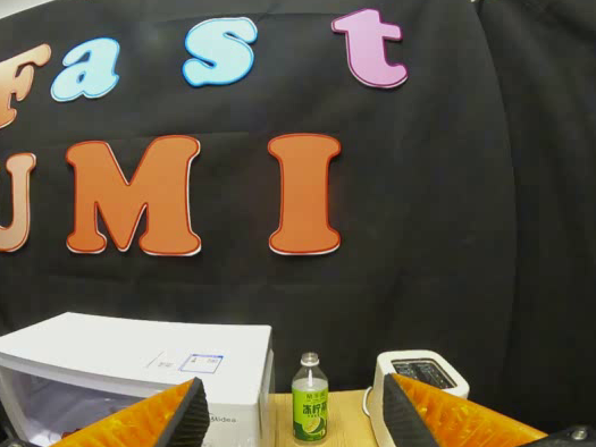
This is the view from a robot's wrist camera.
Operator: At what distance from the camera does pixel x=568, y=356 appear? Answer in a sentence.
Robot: It's about 661 mm away.
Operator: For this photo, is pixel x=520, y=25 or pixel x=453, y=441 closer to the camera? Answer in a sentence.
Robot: It looks like pixel x=453, y=441 is nearer.
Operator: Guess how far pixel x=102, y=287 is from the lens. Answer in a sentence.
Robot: That's 828 mm.
